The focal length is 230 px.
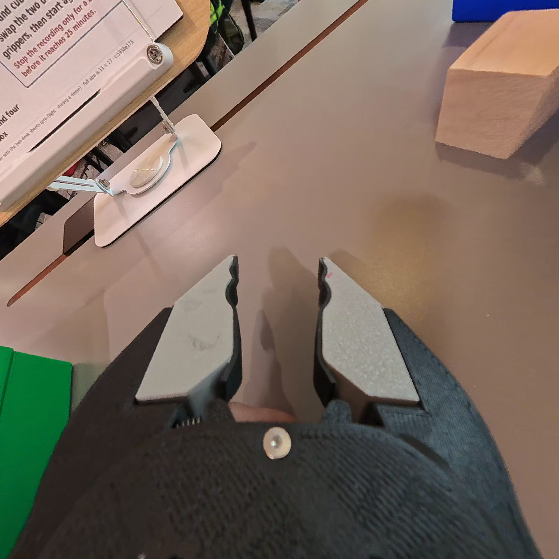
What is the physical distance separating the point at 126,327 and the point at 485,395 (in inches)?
11.14

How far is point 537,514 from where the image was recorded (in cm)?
9.3

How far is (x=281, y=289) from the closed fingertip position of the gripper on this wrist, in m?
0.04

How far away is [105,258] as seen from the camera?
31.2cm

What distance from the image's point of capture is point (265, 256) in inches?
8.08

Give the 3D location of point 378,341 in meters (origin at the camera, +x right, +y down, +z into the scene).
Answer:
(0.033, 0.021, 0.079)

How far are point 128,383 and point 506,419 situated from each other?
0.16m

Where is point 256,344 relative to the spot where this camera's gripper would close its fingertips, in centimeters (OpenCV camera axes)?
(-1.7, 6.2, 2.1)

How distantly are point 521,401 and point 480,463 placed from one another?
91 millimetres

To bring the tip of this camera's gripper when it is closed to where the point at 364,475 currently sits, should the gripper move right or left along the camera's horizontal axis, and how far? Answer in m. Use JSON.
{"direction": "right", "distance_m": 0.017}

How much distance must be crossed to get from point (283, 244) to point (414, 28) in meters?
0.29

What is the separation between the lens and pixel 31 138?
20.1 cm

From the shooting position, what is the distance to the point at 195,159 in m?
0.32

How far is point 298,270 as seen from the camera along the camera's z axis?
18.6 cm

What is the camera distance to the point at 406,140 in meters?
0.20

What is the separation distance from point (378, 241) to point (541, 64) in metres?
0.11

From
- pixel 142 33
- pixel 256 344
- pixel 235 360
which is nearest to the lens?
pixel 235 360

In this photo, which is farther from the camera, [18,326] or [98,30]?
[18,326]

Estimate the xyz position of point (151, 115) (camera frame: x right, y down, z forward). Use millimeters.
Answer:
(-632, -811, 1162)

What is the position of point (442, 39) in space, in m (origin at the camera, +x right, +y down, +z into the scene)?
(0.161, -0.238, 0.233)

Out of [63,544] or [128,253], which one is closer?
[63,544]

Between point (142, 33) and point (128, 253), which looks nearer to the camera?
point (142, 33)

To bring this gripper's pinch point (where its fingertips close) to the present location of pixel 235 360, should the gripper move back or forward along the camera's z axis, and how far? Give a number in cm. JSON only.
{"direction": "back", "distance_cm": 8.1}

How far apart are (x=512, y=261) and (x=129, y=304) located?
31.8 centimetres

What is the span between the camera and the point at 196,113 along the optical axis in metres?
0.40

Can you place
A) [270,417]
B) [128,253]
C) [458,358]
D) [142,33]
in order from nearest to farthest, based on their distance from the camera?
[458,358], [270,417], [142,33], [128,253]

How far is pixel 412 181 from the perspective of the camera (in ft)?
0.59
